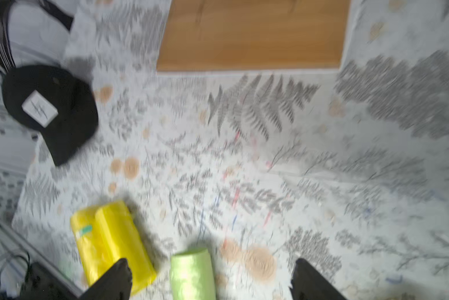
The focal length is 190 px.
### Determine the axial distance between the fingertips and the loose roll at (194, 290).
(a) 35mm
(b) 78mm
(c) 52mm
(b) 78mm

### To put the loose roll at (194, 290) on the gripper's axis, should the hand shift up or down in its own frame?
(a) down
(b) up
(a) down

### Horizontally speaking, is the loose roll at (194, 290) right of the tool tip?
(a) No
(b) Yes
(a) No

